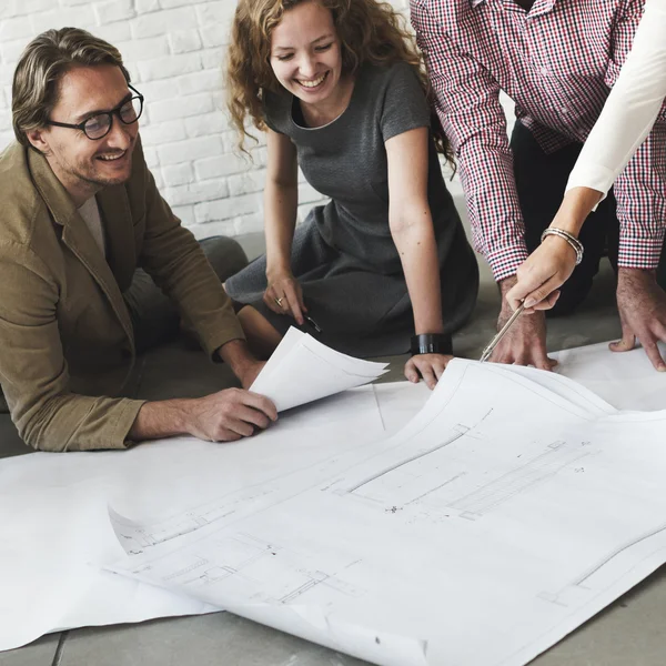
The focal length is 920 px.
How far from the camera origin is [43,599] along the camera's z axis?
98 cm

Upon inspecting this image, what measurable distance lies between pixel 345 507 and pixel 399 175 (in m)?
0.76

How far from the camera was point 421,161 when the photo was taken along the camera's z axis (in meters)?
1.63

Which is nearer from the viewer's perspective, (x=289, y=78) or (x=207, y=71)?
(x=289, y=78)

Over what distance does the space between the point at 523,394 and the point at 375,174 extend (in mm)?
662

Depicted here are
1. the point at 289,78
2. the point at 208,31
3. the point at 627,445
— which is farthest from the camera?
the point at 208,31

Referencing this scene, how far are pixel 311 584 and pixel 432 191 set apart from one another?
1125 mm

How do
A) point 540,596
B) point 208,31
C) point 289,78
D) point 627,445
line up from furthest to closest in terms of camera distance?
point 208,31 > point 289,78 > point 627,445 > point 540,596

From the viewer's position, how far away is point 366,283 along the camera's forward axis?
1.92 m

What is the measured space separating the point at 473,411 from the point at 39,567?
0.58 metres

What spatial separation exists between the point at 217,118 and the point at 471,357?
1.93 m

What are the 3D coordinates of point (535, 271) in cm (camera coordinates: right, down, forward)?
(26, -8, 119)

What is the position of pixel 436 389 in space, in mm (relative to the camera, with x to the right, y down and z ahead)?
(148, 80, 1312)

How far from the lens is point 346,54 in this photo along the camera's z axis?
1.66m

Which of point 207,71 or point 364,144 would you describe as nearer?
point 364,144

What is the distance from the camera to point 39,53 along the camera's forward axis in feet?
4.60

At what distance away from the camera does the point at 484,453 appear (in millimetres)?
1138

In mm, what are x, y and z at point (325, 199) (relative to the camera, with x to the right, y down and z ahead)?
(-27, -506, 3482)

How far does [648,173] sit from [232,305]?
2.60ft

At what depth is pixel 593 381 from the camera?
140 centimetres

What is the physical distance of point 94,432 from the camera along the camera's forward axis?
138cm

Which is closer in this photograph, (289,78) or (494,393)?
(494,393)

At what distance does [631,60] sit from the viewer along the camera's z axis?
1.27m
